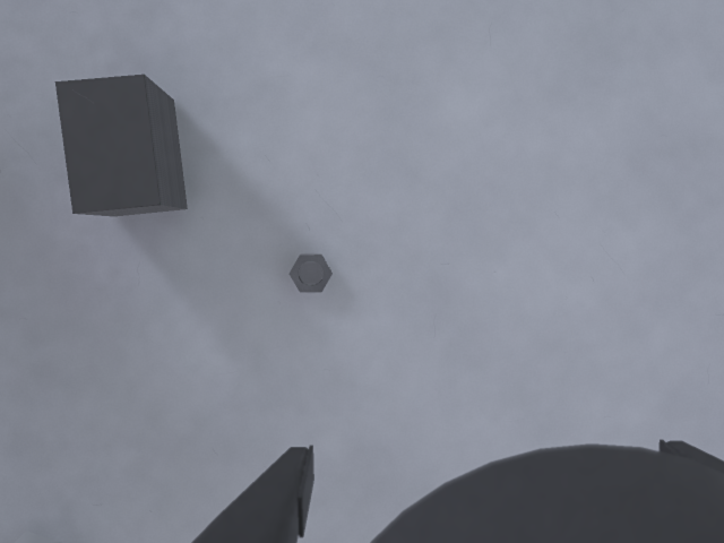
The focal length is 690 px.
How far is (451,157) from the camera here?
0.362 m

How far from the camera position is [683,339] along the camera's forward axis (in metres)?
0.374

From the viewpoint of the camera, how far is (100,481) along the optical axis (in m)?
0.362

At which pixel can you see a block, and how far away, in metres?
(120,146), 0.296 metres

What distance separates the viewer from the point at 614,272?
37.0cm

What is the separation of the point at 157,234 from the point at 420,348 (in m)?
0.149

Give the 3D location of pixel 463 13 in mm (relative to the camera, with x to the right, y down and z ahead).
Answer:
(53, -135, 358)

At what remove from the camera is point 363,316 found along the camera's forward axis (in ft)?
1.194

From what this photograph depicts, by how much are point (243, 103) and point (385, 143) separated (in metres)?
0.075

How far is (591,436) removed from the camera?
37.4 centimetres

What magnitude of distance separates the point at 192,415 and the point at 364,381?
0.091 meters

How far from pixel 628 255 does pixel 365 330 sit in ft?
0.486

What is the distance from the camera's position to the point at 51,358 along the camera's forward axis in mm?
357

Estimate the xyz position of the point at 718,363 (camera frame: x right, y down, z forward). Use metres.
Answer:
(0.198, 0.051, 0.376)

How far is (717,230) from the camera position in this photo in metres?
0.371

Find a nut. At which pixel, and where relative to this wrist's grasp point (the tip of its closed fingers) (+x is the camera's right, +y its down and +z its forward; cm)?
(306, 286), offset (-6.0, -3.9, 18.0)
